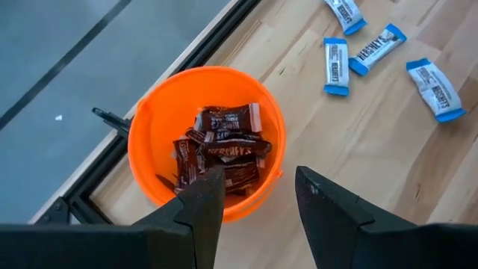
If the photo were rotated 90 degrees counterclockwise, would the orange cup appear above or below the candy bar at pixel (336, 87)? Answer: below
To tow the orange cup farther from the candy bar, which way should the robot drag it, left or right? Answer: left
